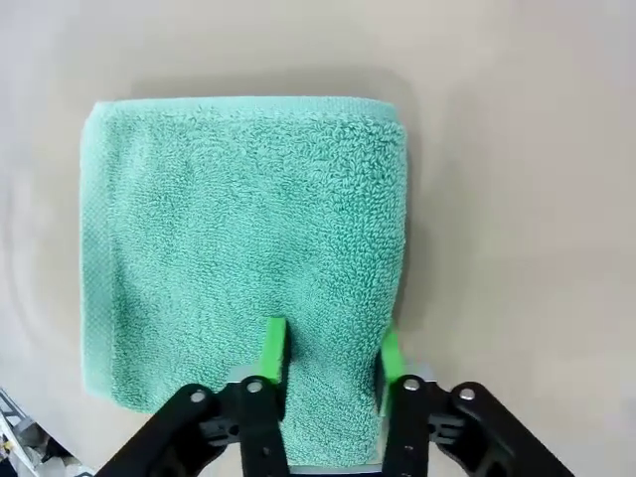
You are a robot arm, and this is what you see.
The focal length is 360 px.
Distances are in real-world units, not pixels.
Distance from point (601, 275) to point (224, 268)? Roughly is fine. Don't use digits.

sixteen centimetres

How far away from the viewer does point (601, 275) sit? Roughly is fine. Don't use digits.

twelve centimetres

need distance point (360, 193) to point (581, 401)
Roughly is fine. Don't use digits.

fifteen centimetres

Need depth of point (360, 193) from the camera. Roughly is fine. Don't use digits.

twelve centimetres

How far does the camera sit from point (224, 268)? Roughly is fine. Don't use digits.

fifteen centimetres

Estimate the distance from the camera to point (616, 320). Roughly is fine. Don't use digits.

twelve centimetres

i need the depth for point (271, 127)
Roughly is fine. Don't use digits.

twelve centimetres

